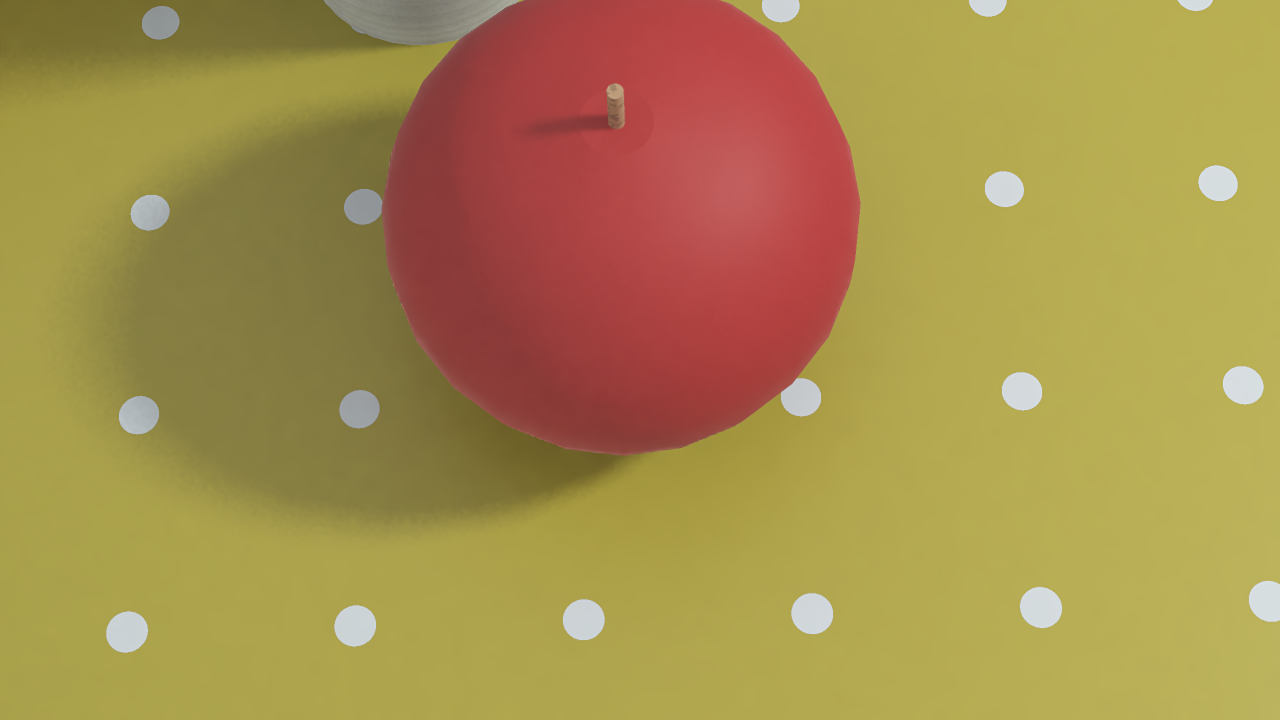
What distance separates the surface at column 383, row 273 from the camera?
Looks like 40.4 cm.
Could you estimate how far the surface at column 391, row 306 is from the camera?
40.2 cm or so.
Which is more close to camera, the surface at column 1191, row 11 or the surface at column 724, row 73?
The closer one is the surface at column 724, row 73.
